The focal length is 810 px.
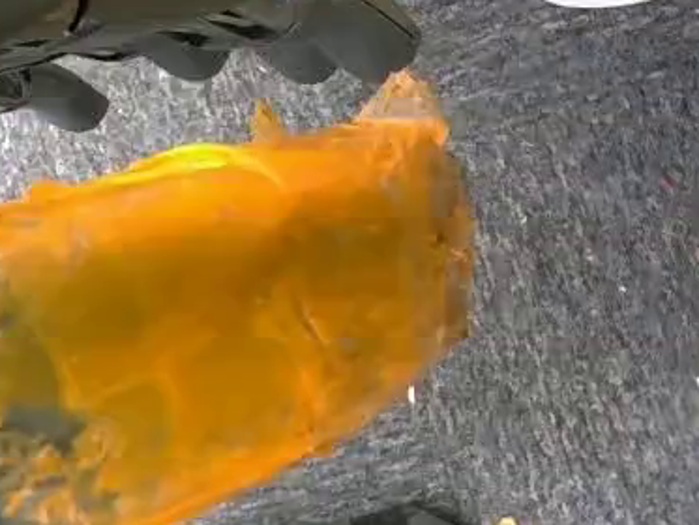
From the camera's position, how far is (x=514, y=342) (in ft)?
1.950

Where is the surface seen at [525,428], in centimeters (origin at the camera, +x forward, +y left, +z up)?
(58.6, -11.9, -11.6)

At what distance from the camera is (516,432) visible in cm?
58.8

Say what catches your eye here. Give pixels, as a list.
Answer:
- orange film (210, 315)

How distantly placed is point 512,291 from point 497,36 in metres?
0.188

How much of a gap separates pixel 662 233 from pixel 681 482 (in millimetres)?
164

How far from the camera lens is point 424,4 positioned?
637 mm

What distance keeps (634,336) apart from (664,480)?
9.6 cm

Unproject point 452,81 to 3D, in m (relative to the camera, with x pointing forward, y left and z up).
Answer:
(0.625, -0.073, 0.135)

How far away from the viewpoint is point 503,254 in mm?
603

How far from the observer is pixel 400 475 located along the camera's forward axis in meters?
0.602

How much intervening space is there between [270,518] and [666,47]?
1.447ft

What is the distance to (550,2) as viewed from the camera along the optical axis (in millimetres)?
615

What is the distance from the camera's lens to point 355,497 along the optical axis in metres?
0.607

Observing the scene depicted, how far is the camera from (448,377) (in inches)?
23.77
